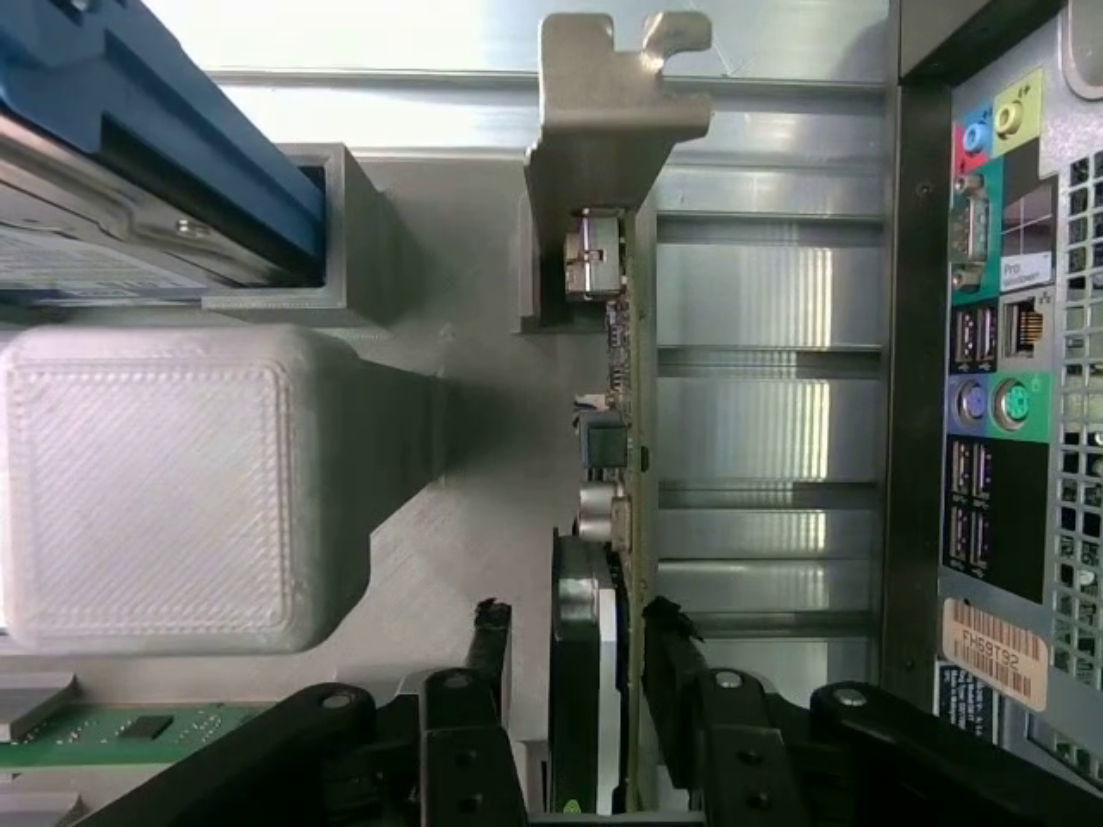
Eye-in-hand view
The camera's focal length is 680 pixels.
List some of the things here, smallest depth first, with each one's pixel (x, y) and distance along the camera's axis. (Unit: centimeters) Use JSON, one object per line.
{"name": "white plastic container", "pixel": [188, 491], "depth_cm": 5.5}
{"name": "green circuit board", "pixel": [76, 734], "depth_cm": 17.8}

